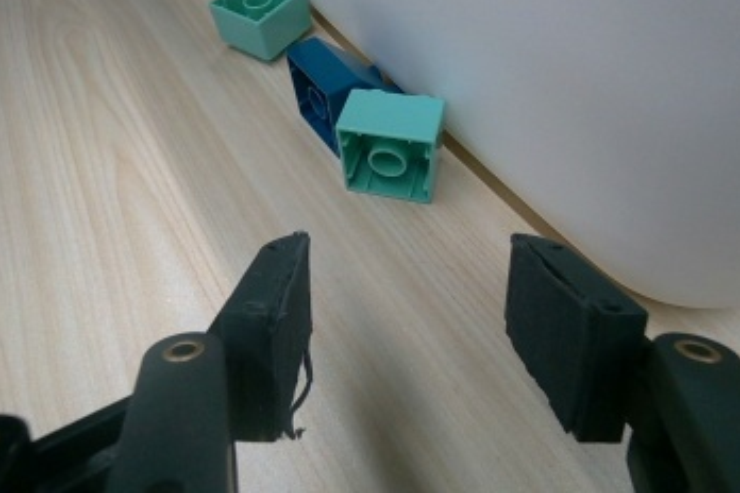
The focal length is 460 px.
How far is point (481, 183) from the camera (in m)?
0.168
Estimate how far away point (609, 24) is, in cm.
9.0
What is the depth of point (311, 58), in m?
0.164
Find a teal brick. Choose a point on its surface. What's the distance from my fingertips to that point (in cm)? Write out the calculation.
Where the fingertips would meet: pixel (405, 264), depth ≈ 11.2 cm
Teal brick: pixel (262, 9), depth ≈ 20.3 cm
Forward = object depth - fingertip depth = 20.3 - 11.2 = 9.1 cm
Right of the fingertips ≈ -5.6 cm
Down from the fingertips ≈ -10.7 cm
Straight-line distance = √(forward² + right² + down²) = √(9.1² + (-5.6)² + (-10.7)²) = 15.1 cm
